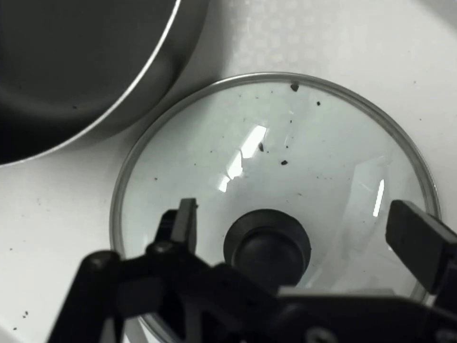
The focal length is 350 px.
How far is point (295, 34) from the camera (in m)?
0.257
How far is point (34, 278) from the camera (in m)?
0.312
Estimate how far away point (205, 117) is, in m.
0.273
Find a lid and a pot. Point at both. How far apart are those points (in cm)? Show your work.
Lid: pixel (275, 146), depth ≈ 27.0 cm
Pot: pixel (45, 72), depth ≈ 28.3 cm
Offset across the image ≈ 19.4 cm
Depth offset = 28.3 - 27.0 = 1.3 cm
Straight-line distance = √(offset across the image² + depth offset²) = √(19.4² + 1.3²) = 19.4 cm
